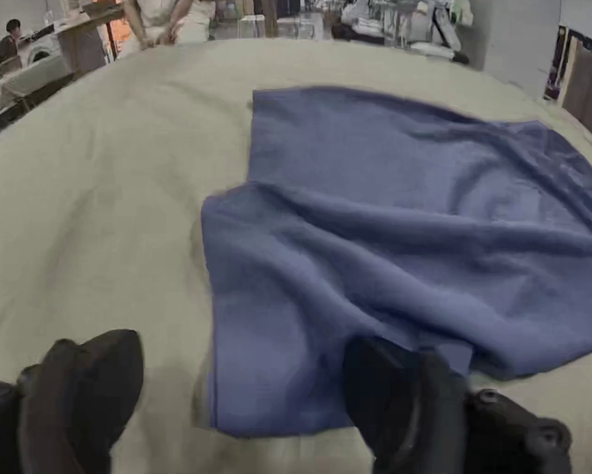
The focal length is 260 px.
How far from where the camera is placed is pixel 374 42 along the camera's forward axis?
2734 millimetres

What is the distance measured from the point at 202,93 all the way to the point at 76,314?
1.083ft

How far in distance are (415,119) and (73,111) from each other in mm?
538

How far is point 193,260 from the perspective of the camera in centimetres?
13.9

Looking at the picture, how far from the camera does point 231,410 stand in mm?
90

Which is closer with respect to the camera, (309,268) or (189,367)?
(189,367)

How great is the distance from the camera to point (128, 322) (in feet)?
0.358

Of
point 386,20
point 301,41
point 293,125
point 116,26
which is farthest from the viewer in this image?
point 386,20

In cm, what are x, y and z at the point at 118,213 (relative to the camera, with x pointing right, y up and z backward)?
(-12.5, 1.6, -15.8)

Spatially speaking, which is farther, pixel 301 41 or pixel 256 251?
pixel 301 41

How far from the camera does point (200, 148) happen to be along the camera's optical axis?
0.217 metres

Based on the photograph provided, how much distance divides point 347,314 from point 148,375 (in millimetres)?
93

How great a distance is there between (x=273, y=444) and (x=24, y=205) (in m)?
0.277

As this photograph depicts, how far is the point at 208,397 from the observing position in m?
0.094

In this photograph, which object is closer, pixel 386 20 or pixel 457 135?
pixel 457 135

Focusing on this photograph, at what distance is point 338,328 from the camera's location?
115 millimetres

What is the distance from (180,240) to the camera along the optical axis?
14.7 cm

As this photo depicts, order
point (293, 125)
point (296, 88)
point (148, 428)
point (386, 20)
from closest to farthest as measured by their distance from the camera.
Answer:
point (148, 428) → point (293, 125) → point (296, 88) → point (386, 20)

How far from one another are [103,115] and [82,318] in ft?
1.070

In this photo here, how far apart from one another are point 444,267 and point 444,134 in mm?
191

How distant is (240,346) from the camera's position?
10.9cm

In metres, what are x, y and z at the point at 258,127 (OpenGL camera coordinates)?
(-0.035, 0.108, -0.245)

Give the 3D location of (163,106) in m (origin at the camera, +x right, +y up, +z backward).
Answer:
(-0.169, 0.174, -0.290)
